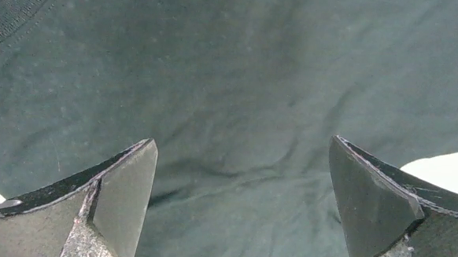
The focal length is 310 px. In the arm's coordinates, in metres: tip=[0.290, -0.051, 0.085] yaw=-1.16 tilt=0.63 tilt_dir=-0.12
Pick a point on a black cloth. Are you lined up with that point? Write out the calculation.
Black cloth: at (234, 40)
Going straight down, the gripper lands at: (203, 100)
Gap right in the picture ≈ 0.022 m
Gap up in the picture ≈ 0.041 m
Picture right, in the arm's axes = (cos(yaw), sin(yaw)) = (cos(-1.16), sin(-1.16)) = (0.399, -0.917)
Picture up, in the arm's axes = (-sin(yaw), cos(yaw)) = (0.917, 0.399)
Move = gap right × picture right + gap up × picture up = 0.022 × (0.399, -0.917) + 0.041 × (0.917, 0.399) = (0.046, -0.004) m
Goal = tip + move = (0.290, -0.051) + (0.046, -0.004) = (0.336, -0.055) m
Length of the move = √(0.046² + (-0.004)²) = 0.046 m
Lined up (within 0.02 m)? 0.046 ≥ 0.02, so no
